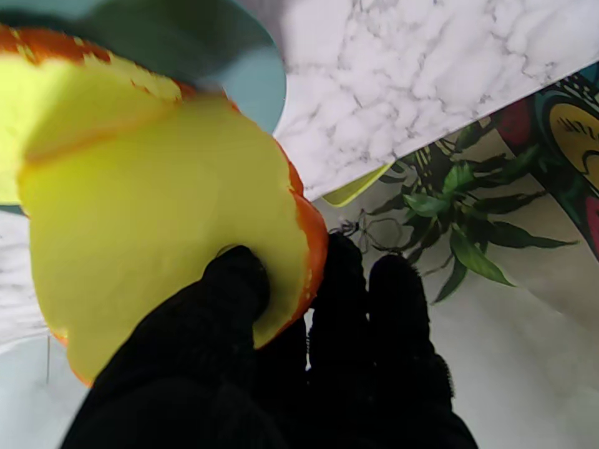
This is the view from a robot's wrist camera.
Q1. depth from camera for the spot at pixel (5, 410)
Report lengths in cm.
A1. 72.6

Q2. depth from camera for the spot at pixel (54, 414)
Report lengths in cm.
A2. 72.3

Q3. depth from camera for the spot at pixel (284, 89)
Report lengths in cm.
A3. 19.2

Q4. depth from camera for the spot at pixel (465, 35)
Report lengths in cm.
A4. 25.9

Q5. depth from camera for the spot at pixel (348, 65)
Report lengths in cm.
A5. 23.3

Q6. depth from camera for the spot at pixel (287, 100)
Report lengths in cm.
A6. 23.9

